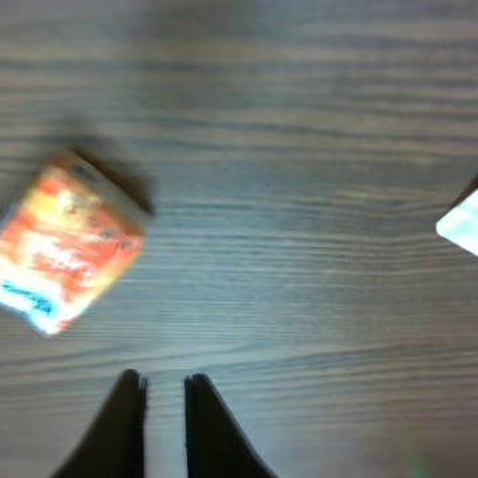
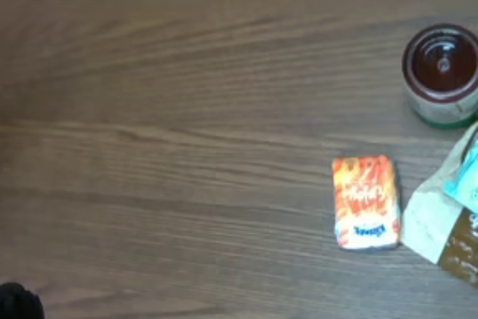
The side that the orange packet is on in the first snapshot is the left.
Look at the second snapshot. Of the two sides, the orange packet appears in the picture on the right.
